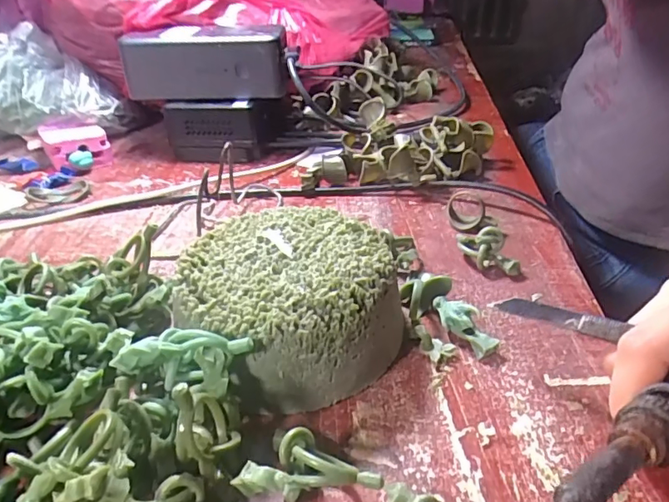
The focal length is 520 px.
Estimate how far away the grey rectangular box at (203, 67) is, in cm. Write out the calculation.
Opposite edges: (121, 65), (285, 63)
Real size: about 13.4 cm
Size in the image = sqrt((285 - 121)^2 + (65 - 63)^2) = 164 px
Depth = focal length * real size / size in the image = 520 * 13.4 / 164 = 42.5 cm
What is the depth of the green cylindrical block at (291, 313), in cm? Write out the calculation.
Opposite edges: (172, 309), (402, 309)
Real size: about 11.0 cm
Size in the image = 402 - 172 = 230 px
Depth = focal length * real size / size in the image = 520 * 11.0 / 230 = 24.9 cm
